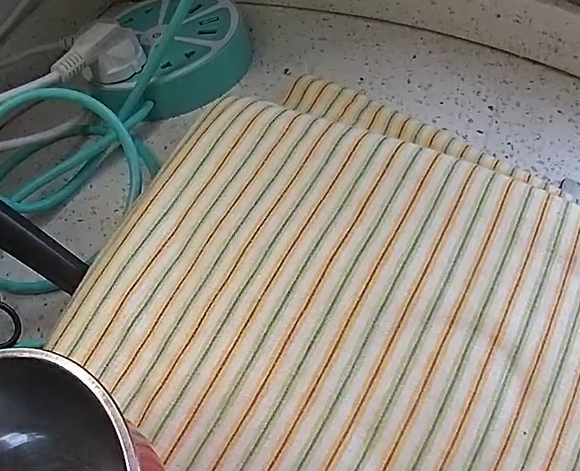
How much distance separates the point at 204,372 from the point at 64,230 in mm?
153

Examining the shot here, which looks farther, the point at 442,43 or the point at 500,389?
the point at 442,43

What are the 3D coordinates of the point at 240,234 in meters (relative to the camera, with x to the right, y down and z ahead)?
(-0.021, 0.000, 0.236)

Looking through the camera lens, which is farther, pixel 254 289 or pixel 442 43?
pixel 442 43

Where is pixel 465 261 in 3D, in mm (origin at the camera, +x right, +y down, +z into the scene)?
(72, 7, 216)

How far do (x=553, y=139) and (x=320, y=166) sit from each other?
14.7 centimetres

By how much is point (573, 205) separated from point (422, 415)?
12.5 cm

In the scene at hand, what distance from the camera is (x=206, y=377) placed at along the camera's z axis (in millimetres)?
199

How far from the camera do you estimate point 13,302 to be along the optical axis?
27.9 cm

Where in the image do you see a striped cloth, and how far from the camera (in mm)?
[436, 389], 186 mm

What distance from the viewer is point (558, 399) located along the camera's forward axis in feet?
0.582

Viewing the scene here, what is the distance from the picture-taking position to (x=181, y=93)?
32.8cm

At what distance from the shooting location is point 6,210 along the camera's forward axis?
22.7cm

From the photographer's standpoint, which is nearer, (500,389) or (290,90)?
(500,389)

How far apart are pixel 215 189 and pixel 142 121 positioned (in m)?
0.100

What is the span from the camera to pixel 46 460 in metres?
0.145

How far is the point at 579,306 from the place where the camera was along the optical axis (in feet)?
0.651

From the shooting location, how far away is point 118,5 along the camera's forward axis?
17.66 inches
